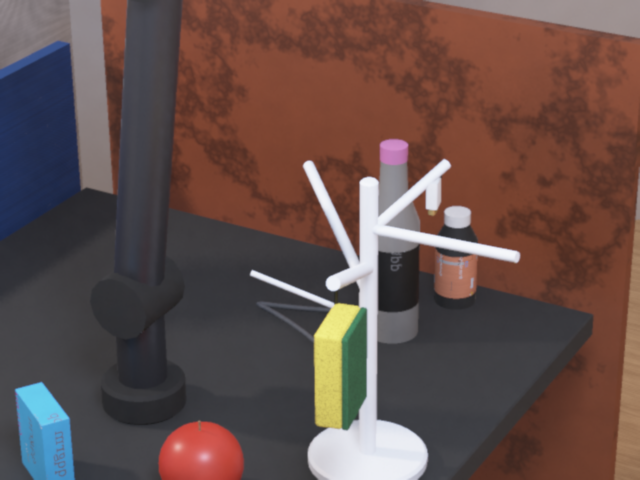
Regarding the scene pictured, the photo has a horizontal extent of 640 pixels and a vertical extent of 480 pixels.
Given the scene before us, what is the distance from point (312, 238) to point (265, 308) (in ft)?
0.880

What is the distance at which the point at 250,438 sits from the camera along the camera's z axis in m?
1.825

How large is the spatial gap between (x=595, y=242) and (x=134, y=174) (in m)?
0.633

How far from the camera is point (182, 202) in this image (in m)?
2.398

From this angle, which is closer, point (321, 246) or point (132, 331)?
point (132, 331)

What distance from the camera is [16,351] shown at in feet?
6.517

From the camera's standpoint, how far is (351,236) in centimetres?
227.8

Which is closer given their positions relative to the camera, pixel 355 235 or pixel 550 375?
pixel 550 375

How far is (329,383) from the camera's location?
1551mm

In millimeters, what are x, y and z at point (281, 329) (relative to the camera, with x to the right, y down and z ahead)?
(-44, 102, 2026)

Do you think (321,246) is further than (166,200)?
Yes

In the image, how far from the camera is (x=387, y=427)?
1816mm

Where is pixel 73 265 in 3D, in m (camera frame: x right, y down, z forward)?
(-0.302, 0.031, 2.171)

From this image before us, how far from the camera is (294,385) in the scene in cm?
191.7

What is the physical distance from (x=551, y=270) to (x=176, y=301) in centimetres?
53.1

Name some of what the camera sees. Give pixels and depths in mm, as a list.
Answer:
- sponge (340, 366): 1541 mm
- plug (433, 196): 1690 mm

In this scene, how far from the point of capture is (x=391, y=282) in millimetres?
1961

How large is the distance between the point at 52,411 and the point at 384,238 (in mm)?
434
